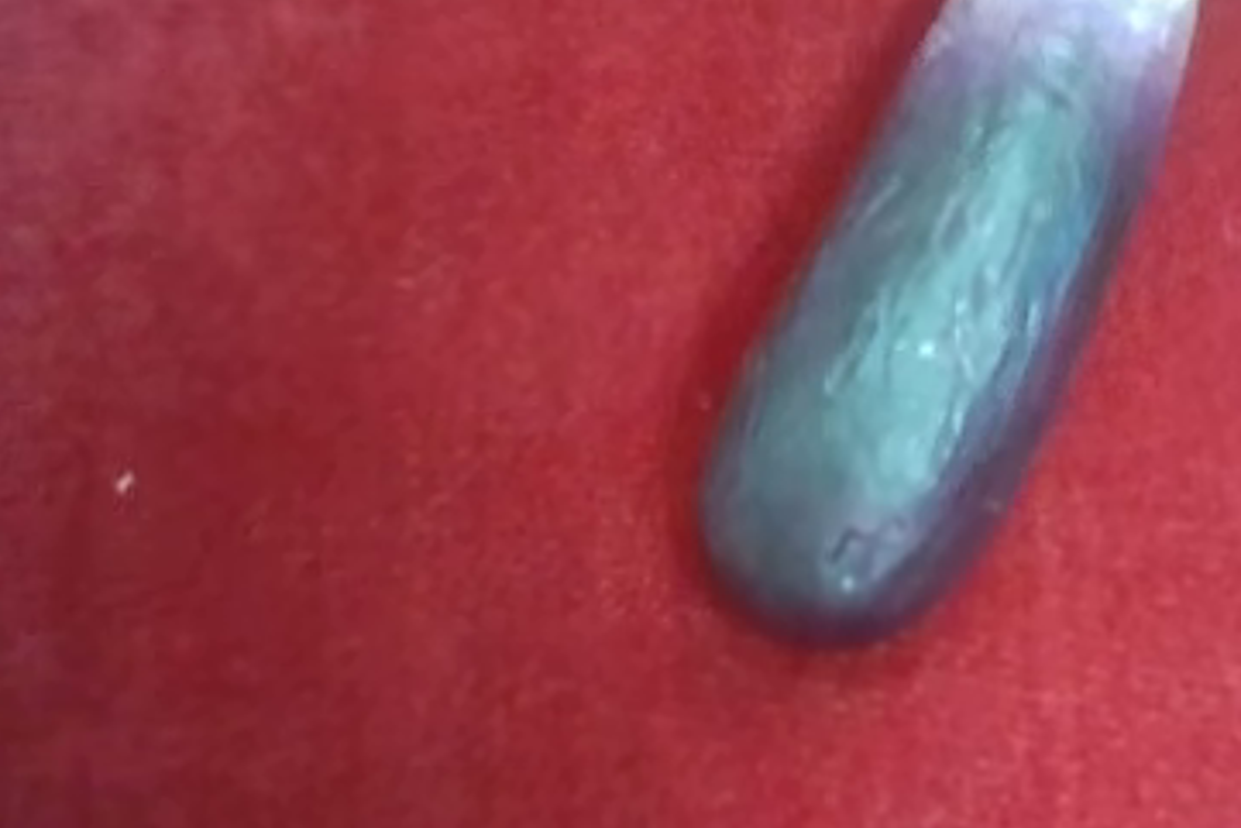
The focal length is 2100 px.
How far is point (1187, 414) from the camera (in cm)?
32.1
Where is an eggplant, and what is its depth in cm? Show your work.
Pixel: (967, 259)
Opposite edges: (882, 120), (1122, 240)
Size in pixels = sqrt((1122 - 882)^2 + (240 - 120)^2) = 268 px
Actual size ≈ 3.9 cm
Distance = focal length * actual size / size in pixels = 2100 * 3.9 / 268 = 30.6 cm
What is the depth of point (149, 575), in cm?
34.1
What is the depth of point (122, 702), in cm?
33.9
